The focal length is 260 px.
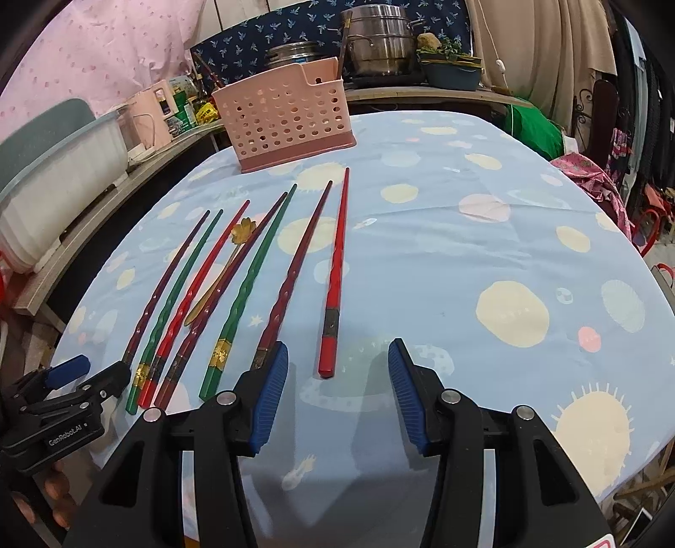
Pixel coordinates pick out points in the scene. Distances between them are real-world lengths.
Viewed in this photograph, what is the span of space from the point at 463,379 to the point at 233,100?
0.411m

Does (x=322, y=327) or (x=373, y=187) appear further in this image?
(x=373, y=187)

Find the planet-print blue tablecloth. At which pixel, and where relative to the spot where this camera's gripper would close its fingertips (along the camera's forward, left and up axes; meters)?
(464, 261), offset (0.029, -0.081, 0.051)

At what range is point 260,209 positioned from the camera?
262 millimetres

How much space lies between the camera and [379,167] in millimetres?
276

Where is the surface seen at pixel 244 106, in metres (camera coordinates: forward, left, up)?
(0.291, 0.134, 0.252)

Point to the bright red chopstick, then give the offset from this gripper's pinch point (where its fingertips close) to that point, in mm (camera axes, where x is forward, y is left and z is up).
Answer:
[335, 269], offset (45, 4, 45)

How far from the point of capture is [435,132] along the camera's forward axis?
35.2 centimetres

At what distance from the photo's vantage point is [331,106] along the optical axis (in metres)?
0.306

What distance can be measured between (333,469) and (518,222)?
21.4cm

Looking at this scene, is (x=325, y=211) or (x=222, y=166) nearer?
(x=325, y=211)

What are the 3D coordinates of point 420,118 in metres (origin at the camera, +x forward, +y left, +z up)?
(0.438, -0.166, 0.337)

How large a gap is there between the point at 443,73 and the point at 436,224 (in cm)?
84.7

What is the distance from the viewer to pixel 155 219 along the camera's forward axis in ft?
1.115

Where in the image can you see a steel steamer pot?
[379,42]

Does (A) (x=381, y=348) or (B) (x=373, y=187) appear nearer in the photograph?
(A) (x=381, y=348)

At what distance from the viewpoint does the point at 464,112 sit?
0.703m

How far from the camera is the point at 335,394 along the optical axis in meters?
0.119

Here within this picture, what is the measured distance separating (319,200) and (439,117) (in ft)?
1.311

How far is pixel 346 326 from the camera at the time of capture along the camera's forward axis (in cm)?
14.5
